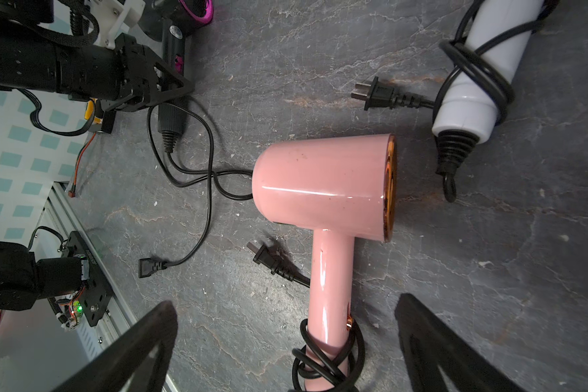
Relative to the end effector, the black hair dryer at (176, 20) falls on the left.
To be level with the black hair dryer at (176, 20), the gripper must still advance 352mm.
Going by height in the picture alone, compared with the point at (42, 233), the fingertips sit lower.
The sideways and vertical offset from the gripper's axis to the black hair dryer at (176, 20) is 167mm to the left and 155mm up.
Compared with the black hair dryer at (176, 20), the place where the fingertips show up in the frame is lower.
